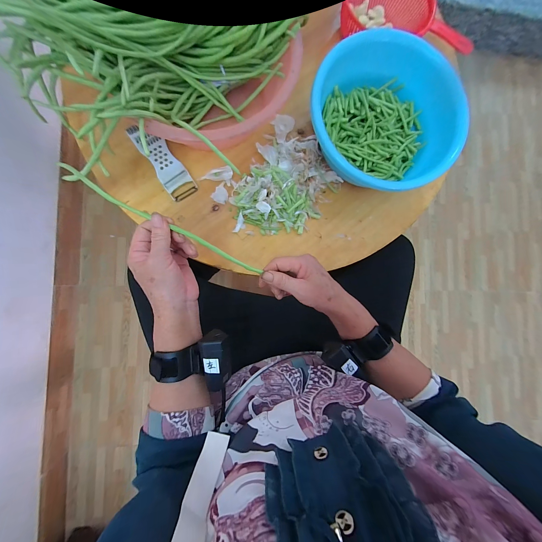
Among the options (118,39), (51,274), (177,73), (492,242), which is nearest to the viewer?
(118,39)

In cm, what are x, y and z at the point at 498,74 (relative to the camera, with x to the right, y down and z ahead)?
(103.4, -89.4, 104.1)

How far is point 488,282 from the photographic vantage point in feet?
3.315

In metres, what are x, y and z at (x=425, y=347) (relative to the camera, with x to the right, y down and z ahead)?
(0.650, 0.323, 0.965)

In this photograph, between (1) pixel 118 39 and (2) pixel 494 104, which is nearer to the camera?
(1) pixel 118 39

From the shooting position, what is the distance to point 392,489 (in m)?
0.160

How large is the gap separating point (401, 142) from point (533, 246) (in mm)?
1077

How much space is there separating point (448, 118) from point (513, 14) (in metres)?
1.065

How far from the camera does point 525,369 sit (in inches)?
39.46

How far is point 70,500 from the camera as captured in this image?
0.838 m

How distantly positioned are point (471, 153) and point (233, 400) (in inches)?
52.36

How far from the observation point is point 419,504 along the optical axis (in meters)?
0.149

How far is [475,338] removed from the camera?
999 mm

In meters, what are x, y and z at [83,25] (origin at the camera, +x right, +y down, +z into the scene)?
(-0.228, -0.298, 0.279)

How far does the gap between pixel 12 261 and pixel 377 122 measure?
39.56 inches

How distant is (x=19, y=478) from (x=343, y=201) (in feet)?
3.816

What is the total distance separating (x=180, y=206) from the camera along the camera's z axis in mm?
460

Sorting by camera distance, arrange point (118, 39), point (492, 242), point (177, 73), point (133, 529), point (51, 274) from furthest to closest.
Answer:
point (492, 242) > point (51, 274) > point (177, 73) > point (118, 39) > point (133, 529)

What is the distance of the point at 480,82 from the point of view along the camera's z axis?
1.023 meters

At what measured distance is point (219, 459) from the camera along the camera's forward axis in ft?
0.801

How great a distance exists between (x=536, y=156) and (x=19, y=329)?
6.942ft

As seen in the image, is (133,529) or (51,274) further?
(51,274)

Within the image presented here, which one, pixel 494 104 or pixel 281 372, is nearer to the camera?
pixel 281 372
